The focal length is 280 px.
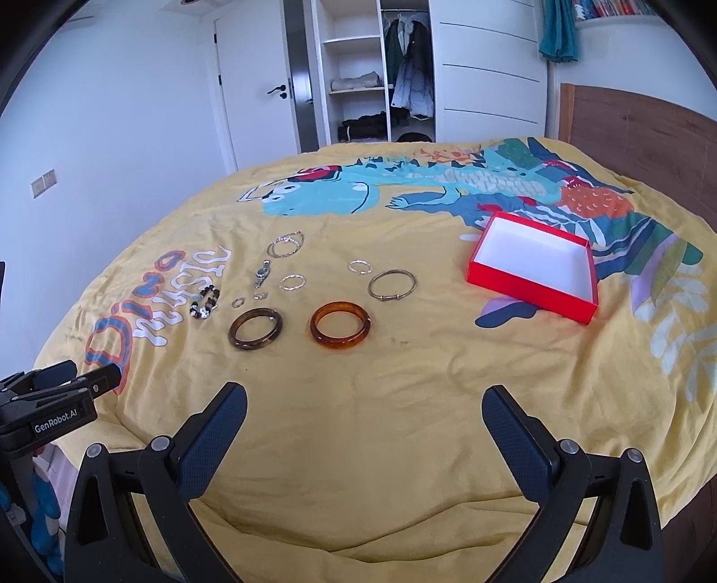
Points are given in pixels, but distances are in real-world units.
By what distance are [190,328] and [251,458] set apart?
0.768 ft

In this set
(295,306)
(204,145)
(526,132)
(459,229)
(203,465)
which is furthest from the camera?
(204,145)

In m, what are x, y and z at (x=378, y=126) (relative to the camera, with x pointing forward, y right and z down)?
(1.488, 0.089, -1.141)

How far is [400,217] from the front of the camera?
21.66 inches

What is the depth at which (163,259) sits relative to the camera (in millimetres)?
536

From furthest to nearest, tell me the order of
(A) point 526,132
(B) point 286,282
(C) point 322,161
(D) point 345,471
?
(A) point 526,132 → (C) point 322,161 → (B) point 286,282 → (D) point 345,471

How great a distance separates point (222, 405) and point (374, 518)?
0.180 metres

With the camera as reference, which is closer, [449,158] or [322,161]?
[449,158]

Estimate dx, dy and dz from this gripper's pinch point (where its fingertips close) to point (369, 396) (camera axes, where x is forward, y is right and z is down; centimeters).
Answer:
(13.7, 0.4, 5.3)

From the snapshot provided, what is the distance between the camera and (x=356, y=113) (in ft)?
5.428

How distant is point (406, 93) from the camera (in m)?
1.267

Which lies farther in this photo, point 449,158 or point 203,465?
point 449,158

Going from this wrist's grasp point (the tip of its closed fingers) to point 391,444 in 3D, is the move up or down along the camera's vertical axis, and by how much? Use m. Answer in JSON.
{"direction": "down", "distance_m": 0.087}

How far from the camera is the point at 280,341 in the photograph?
0.329 m

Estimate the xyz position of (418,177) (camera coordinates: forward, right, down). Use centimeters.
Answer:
(75.3, 16.0, -38.3)

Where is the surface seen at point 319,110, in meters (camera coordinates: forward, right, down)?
(1.360, -0.274, -1.192)

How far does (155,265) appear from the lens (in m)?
0.522

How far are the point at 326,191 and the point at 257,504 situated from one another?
2.399ft

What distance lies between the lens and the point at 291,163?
1.084 meters

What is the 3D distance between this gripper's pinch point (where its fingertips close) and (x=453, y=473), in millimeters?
150

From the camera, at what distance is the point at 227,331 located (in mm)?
348

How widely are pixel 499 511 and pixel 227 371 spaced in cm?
32.1

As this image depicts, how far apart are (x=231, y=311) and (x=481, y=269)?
1.213 ft

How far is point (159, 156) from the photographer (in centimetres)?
130.5

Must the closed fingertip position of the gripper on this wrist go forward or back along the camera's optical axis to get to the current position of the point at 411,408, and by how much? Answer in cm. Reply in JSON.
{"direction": "forward", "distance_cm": 12.2}

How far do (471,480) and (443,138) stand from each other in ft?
5.571
